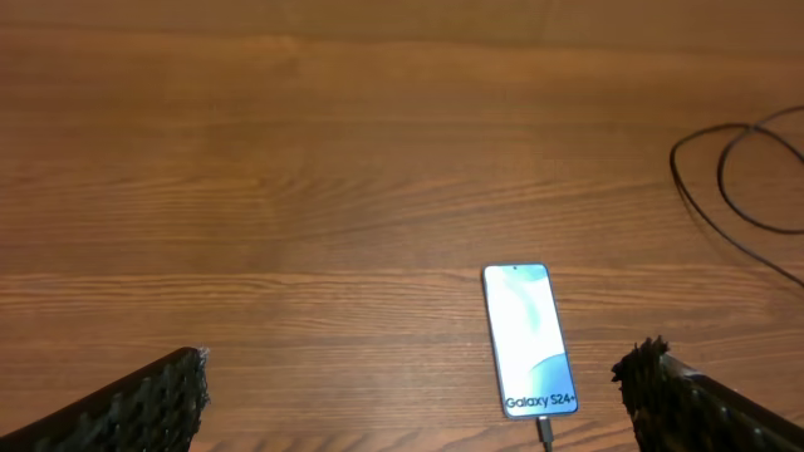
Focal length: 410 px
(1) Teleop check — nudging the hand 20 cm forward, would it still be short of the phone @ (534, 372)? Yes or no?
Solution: yes
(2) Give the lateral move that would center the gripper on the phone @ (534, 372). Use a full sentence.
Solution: Laterally, the phone @ (534, 372) lies away from the gripper tips by 135 mm to the right.
